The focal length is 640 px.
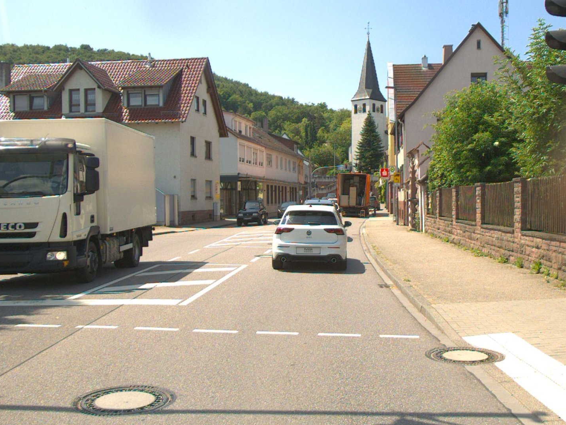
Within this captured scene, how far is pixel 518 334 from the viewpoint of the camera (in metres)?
7.11

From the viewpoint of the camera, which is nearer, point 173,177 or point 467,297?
point 467,297

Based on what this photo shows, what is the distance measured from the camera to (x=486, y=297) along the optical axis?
9.48 metres

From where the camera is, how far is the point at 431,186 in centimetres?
2673

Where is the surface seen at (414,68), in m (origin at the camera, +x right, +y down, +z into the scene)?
(12.97, -13.47, 62.03)

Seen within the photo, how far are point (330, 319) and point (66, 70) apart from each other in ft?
152

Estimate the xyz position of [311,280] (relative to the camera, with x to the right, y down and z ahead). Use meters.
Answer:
(0.56, 1.29, 12.65)

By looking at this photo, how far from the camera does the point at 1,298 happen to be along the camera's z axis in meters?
10.6

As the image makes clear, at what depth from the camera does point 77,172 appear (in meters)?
13.0

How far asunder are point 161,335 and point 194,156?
3983 cm

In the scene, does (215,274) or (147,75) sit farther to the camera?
(147,75)

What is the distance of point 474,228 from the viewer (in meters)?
17.7

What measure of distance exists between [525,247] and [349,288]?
404cm

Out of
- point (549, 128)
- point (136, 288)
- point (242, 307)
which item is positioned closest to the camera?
point (242, 307)

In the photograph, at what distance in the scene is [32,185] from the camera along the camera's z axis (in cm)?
1312

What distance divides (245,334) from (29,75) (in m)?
48.1

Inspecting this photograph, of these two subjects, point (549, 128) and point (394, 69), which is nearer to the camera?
point (549, 128)

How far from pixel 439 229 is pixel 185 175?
2453 cm

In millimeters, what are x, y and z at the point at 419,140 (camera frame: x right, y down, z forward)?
(8333, -4208, 38494)

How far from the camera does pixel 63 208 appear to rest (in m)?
11.7

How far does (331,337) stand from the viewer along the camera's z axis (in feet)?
24.0

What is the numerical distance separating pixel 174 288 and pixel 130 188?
408cm

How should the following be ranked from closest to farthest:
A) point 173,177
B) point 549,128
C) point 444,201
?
point 549,128, point 444,201, point 173,177
